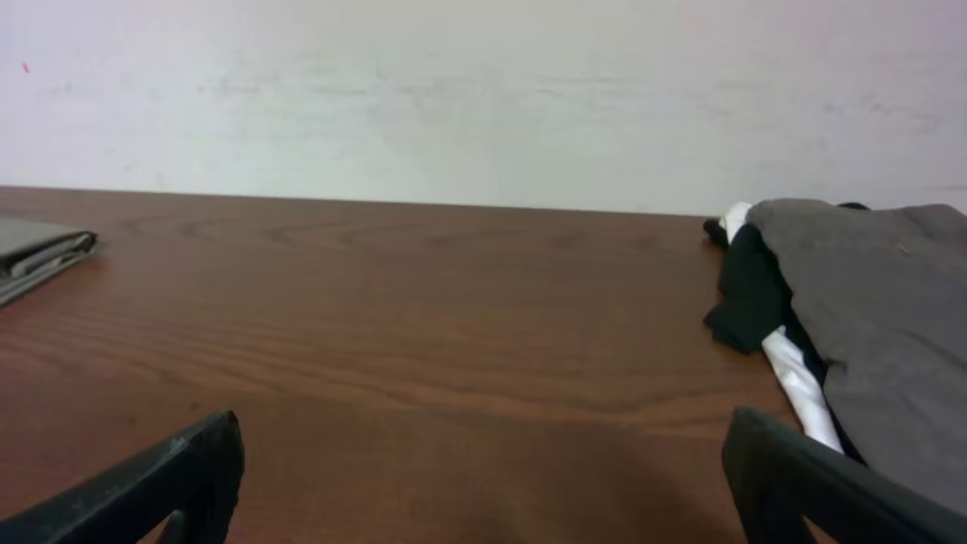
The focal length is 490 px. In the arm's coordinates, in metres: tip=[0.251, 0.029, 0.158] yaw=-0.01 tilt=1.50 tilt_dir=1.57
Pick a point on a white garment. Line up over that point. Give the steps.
White garment: at (797, 380)
Going straight down, the gripper lands: below the picture
Offset right in the picture ≈ 0.207 m
Offset up in the picture ≈ 0.190 m
Picture right, in the arm's axes = (cos(yaw), sin(yaw)) = (cos(-0.01), sin(-0.01)) = (1.000, -0.010)
Picture up, in the arm's axes = (-sin(yaw), cos(yaw)) = (0.010, 1.000)
Move = offset right * picture right + offset up * picture up = 0.207 * (1.000, -0.010) + 0.190 * (0.010, 1.000) = (0.209, 0.188) m
Goal = tip + move = (0.251, 0.029) + (0.209, 0.188) = (0.460, 0.217) m
Length of the move = sqrt(0.209^2 + 0.188^2) = 0.281 m
Lined up to begin with (within 0.02 m)? 0.281 >= 0.02, so no
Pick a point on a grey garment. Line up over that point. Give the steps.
Grey garment: at (871, 263)
Going straight down, the gripper lands: below the picture
Offset right in the picture ≈ 0.300 m
Offset up in the picture ≈ 0.274 m
Picture right, in the arm's axes = (cos(yaw), sin(yaw)) = (cos(-0.01), sin(-0.01)) = (1.000, -0.010)
Picture up, in the arm's axes = (-sin(yaw), cos(yaw)) = (0.010, 1.000)
Move = offset right * picture right + offset up * picture up = 0.300 * (1.000, -0.010) + 0.274 * (0.010, 1.000) = (0.303, 0.271) m
Goal = tip + move = (0.251, 0.029) + (0.303, 0.271) = (0.554, 0.300) m
Length of the move = sqrt(0.303^2 + 0.271^2) = 0.407 m
Lined up to begin with (within 0.02 m)? 0.407 >= 0.02, so no
